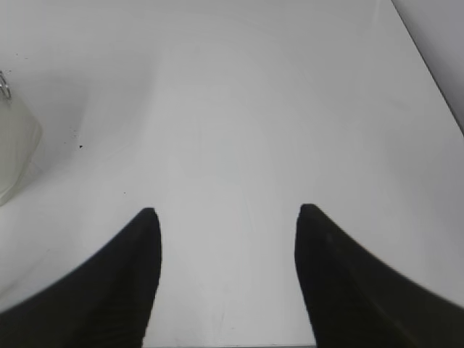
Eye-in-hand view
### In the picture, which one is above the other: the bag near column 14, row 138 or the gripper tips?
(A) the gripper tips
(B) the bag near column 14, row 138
(B) the bag near column 14, row 138

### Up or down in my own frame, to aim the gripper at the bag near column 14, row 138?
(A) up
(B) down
(B) down

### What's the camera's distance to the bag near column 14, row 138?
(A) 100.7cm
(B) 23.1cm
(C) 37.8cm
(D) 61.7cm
(C) 37.8cm

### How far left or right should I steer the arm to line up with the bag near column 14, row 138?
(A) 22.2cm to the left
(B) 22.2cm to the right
(A) 22.2cm to the left

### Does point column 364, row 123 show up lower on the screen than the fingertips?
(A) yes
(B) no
(B) no

